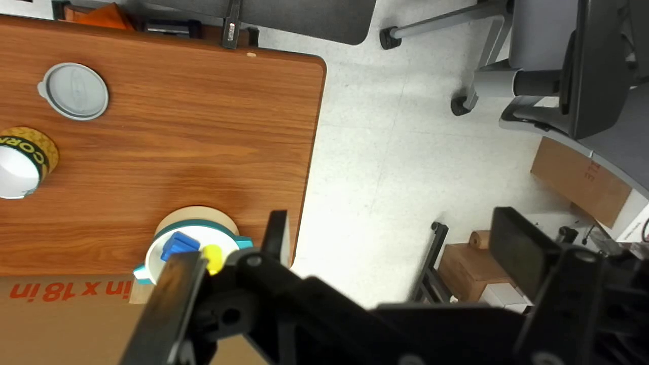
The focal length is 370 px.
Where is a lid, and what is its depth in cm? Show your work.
Pixel: (73, 89)
Edges: (59, 113), (92, 69)
Size in the image = sqrt((92 - 59)^2 + (113 - 69)^2) = 55 px
Actual size ≈ 6.4 cm
Distance = focal length * actual size / size in the image = 370 * 6.4 / 55 = 43.1 cm
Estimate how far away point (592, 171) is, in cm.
122.5
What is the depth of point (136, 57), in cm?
41.1
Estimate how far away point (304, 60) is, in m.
0.450
